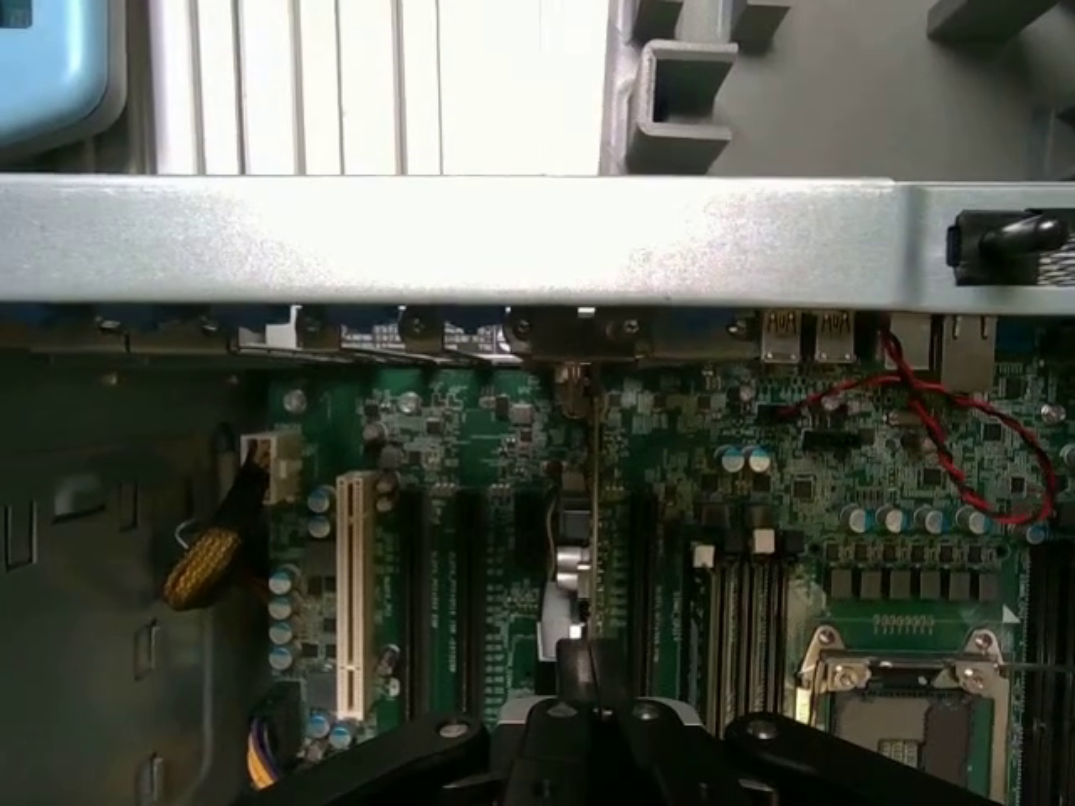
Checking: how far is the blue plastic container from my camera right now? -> From where the picture was taken, the blue plastic container is about 8.5 in away.
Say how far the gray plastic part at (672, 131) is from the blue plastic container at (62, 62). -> The direct distance between the gray plastic part at (672, 131) and the blue plastic container at (62, 62) works out to 7.9 in.
